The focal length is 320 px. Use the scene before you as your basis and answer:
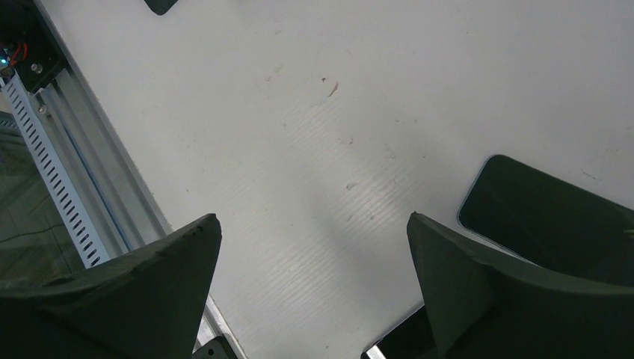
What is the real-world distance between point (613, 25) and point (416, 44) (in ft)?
0.514

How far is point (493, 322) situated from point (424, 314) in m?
0.226

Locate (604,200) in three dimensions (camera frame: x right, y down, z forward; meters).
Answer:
(0.225, 0.014, 0.251)

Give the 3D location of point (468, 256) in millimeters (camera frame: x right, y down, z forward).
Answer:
(43, 21, 91)

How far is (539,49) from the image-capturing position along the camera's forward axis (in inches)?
11.04

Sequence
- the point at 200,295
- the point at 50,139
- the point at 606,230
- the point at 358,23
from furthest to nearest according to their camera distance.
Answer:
the point at 50,139 → the point at 358,23 → the point at 606,230 → the point at 200,295

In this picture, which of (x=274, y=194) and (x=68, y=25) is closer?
(x=274, y=194)

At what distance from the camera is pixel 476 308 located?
0.086m

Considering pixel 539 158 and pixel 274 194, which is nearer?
pixel 539 158

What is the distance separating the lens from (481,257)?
0.090 m

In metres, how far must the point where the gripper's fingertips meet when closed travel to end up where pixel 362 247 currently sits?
0.168

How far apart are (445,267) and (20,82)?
597 mm

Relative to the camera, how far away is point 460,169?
289mm

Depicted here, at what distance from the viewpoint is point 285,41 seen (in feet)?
1.134

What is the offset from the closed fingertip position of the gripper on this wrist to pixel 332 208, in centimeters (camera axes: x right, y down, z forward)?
(1.6, 0.7, 16.7)

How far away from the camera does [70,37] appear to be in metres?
0.434

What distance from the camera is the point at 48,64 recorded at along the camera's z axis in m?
0.431

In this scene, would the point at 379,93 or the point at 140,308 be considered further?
the point at 379,93

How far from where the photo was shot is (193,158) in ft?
1.190

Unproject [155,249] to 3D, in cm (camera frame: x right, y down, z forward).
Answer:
(-5.0, 2.1, 9.9)

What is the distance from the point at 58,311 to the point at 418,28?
33.8 cm

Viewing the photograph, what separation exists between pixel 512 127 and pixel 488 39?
0.085 meters

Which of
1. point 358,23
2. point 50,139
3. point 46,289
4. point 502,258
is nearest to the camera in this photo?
point 46,289

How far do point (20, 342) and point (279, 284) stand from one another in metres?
0.281

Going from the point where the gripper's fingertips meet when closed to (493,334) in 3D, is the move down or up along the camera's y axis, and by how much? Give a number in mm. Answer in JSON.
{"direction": "down", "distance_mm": 19}

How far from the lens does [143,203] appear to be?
0.377 metres

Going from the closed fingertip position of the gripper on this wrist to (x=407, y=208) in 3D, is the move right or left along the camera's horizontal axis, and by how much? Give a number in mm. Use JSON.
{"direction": "right", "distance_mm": 85}
